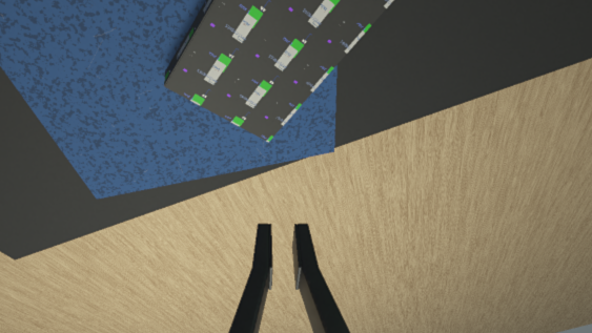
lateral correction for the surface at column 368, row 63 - Right.
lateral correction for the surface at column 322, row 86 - Right.
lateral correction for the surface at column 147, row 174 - Left.
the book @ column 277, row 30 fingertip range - 23.6 centimetres.
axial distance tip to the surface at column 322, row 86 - 28.0 centimetres.
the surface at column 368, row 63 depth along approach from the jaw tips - 28.7 centimetres.
